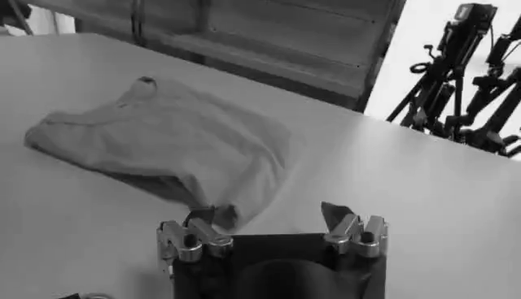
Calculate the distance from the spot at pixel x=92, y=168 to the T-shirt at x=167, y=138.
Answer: 0.077 m
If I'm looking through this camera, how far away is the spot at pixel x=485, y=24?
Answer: 0.803 m
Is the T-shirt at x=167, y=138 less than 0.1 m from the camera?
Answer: nope
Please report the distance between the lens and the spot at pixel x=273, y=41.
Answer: 1.386 m
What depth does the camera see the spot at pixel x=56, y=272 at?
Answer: 0.175 m
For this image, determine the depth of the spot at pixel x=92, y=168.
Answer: 0.263 m
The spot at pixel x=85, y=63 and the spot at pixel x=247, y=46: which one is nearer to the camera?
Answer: the spot at pixel x=85, y=63
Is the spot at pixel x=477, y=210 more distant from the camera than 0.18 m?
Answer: yep
